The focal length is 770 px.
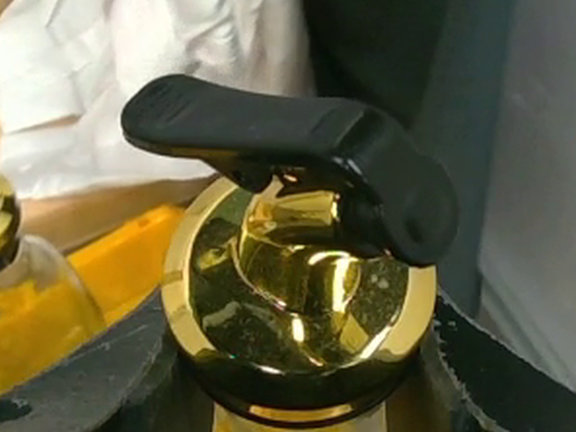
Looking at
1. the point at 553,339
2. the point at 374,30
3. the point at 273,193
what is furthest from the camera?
the point at 553,339

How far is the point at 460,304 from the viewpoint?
0.369 metres

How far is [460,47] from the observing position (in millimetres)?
257

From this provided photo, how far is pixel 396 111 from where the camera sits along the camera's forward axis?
411 millimetres

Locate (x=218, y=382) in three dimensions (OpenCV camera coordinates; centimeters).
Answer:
(-0.7, 1.8, 8.6)

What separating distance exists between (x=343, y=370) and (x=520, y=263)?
19.69 inches

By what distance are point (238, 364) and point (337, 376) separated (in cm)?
1.2

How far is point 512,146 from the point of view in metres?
0.512

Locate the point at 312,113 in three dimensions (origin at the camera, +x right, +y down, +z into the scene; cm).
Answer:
(0.3, -1.3, 9.4)

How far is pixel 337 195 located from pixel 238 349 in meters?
0.023

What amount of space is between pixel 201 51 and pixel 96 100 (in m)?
0.271

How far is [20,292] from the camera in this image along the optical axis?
11.33 inches

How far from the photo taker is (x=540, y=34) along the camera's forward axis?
44.2 centimetres

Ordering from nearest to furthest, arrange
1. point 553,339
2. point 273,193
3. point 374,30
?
point 273,193 → point 374,30 → point 553,339

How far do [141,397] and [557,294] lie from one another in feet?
1.643

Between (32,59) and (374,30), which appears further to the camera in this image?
(32,59)

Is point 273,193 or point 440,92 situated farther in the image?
point 440,92

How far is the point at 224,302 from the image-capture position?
0.105 m

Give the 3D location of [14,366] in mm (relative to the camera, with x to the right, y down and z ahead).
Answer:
(-109, 60, 313)

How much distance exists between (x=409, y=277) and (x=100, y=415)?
4.7 centimetres

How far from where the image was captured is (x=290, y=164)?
0.311 ft

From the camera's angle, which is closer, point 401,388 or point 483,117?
point 401,388

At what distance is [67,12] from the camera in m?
0.601
